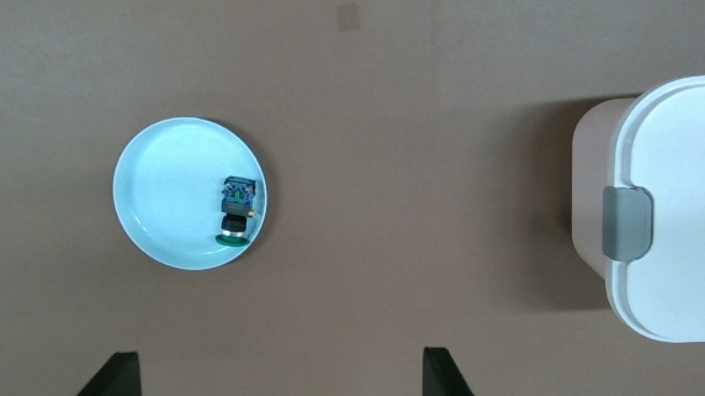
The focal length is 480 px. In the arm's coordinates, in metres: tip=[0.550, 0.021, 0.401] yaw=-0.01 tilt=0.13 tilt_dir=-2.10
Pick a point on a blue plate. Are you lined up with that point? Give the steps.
Blue plate: pixel (171, 172)
Going straight down, the gripper lands at: (327, 160)
Error right in the image ≈ -0.187 m
Error up in the image ≈ -0.011 m
Image right, in the arm's axes = (cos(yaw), sin(yaw)) = (cos(-0.01), sin(-0.01)) = (1.000, -0.010)
Image up, in the arm's axes = (-sin(yaw), cos(yaw)) = (0.010, 1.000)
Move = error right · image right + error up · image up = -0.187 · (1.000, -0.010) + (-0.011) · (0.010, 1.000) = (-0.187, -0.009) m
Target = tip + move = (0.550, 0.021) + (-0.187, -0.009) = (0.363, 0.012) m
Length of the move = √((-0.187)² + (-0.009)²) = 0.187 m
Lined up (within 0.02 m)? 0.187 ≥ 0.02, so no
